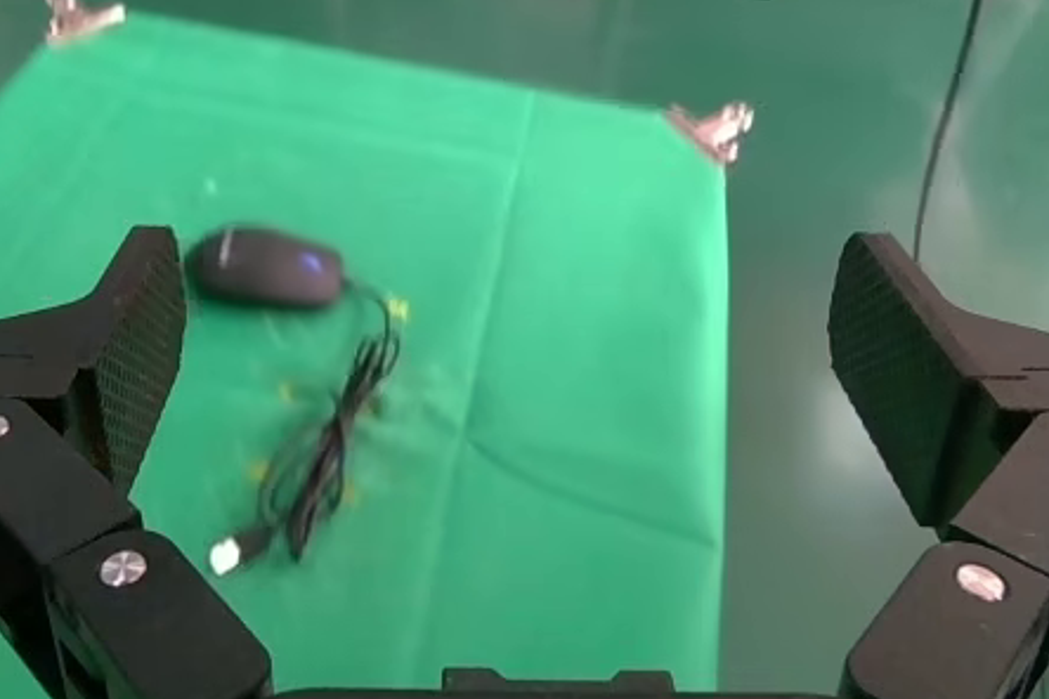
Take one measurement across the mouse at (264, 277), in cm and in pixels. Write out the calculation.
Real size ≈ 5.2 cm
Edge pixels: (262, 305), (270, 230)
Size in the image = √((270 - 262)² + (305 - 230)²) = 75 px
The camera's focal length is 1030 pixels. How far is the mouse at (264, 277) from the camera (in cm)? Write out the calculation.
Distance from the camera = focal length × real size / size in the image = 1030 × 5.2 / 75 = 71.4 cm
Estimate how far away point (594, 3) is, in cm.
225.1
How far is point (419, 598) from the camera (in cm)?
55.6
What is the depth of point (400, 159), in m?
0.82
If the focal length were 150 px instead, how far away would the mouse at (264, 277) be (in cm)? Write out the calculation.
Distance from the camera = focal length × real size / size in the image = 150 × 5.2 / 75 = 10.4 cm
